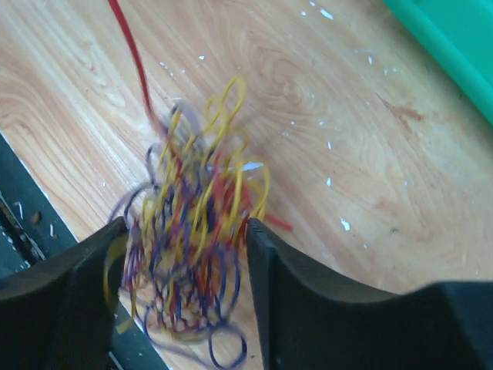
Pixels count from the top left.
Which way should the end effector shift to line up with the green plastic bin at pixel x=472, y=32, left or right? To center on the green plastic bin at pixel x=472, y=32, the arm must translate right.
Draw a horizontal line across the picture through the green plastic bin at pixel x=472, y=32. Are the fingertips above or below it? The fingertips appear below the green plastic bin at pixel x=472, y=32 in the picture.
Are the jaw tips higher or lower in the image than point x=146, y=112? The jaw tips are lower in the image.
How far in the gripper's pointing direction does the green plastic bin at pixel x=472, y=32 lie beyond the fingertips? Along the tool axis, the green plastic bin at pixel x=472, y=32 sits beyond the tool tip by 6 centimeters.
